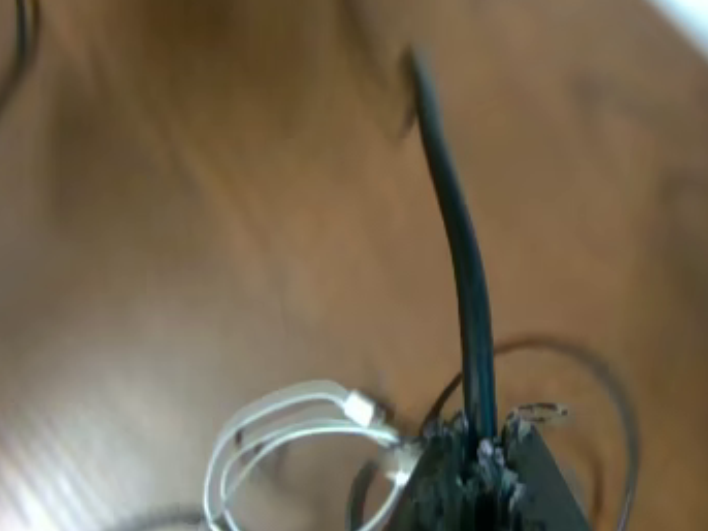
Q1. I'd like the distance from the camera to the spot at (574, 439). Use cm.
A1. about 41.8 centimetres

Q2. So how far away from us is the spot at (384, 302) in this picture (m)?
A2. about 0.436 metres

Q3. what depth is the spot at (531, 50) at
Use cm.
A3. about 48.2 centimetres

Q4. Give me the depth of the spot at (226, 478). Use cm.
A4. about 41.1 centimetres

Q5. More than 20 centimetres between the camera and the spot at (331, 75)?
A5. yep

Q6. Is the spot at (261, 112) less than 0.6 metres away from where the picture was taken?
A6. yep

